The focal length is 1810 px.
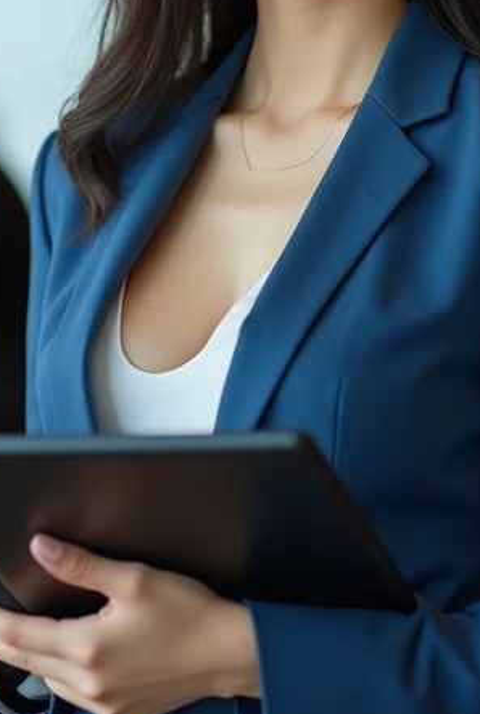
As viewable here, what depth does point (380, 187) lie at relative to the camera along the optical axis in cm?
126

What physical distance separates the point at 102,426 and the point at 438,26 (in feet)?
1.31

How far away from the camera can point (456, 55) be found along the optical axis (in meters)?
1.34

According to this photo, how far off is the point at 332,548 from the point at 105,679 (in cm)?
15

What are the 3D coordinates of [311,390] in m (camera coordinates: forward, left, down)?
(1.20, -0.05, 0.02)

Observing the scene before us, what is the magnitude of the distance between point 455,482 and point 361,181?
0.22 metres

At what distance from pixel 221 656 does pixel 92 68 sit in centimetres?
63

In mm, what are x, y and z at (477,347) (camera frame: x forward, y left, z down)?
(1212, -159, -6)

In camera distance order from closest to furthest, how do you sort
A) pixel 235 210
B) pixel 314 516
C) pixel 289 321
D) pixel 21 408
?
pixel 314 516 < pixel 289 321 < pixel 235 210 < pixel 21 408

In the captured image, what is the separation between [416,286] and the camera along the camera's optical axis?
122 cm

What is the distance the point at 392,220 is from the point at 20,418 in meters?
2.75

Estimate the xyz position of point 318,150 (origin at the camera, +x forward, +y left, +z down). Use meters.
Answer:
(1.42, -0.06, -0.16)

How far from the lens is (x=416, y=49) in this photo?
1.34m

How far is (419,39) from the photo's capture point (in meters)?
1.35

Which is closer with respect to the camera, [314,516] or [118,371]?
[314,516]

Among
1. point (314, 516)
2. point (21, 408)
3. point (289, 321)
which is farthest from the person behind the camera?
point (21, 408)

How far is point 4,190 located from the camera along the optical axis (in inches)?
155

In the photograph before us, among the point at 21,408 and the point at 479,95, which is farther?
the point at 21,408

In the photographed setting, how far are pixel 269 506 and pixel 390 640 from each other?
5.8 inches

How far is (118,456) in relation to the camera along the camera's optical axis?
984mm

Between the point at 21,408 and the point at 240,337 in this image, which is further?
the point at 21,408

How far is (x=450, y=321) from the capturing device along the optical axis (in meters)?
1.20

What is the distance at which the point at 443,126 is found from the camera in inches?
50.6
